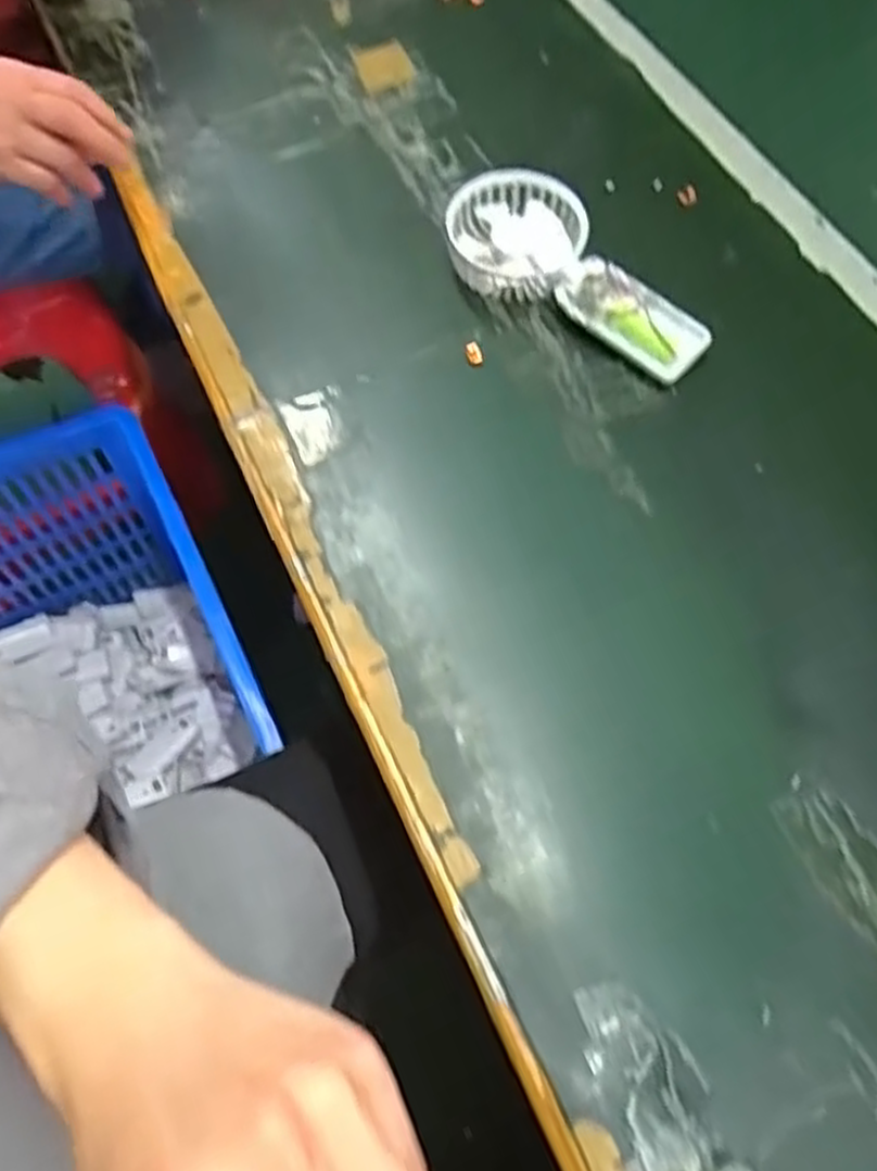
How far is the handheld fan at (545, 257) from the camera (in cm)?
54.9
